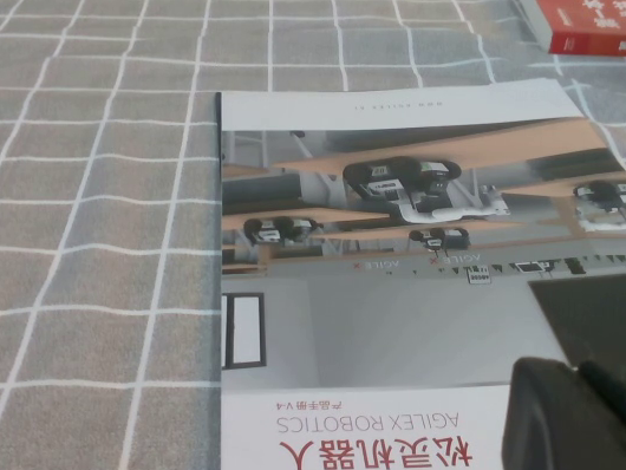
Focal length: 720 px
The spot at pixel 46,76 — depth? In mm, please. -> About 477mm from the camera.
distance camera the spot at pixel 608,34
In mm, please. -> It's about 479mm away.
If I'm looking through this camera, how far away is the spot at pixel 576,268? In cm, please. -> Somewhere near 31.8cm.
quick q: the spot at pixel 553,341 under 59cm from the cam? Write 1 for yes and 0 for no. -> 1
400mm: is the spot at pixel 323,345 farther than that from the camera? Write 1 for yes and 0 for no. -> 0
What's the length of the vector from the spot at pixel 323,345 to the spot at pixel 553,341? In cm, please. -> About 9.1cm, straight-line.
